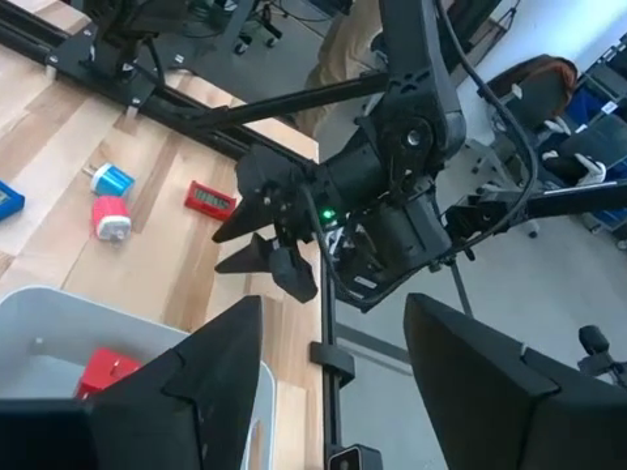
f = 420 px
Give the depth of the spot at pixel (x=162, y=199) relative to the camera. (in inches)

The spot at pixel (x=162, y=199) sits about 20.0 in away.

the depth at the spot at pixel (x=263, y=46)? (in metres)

Somewhere near 3.462 m.

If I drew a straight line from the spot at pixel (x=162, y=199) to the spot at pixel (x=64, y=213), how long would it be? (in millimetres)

approx 114 mm

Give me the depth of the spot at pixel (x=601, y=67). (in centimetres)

The spot at pixel (x=601, y=67) sits about 406.0 cm away.

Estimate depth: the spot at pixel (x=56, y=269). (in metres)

Close to 0.377 m.

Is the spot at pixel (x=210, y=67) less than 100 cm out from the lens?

Nope.

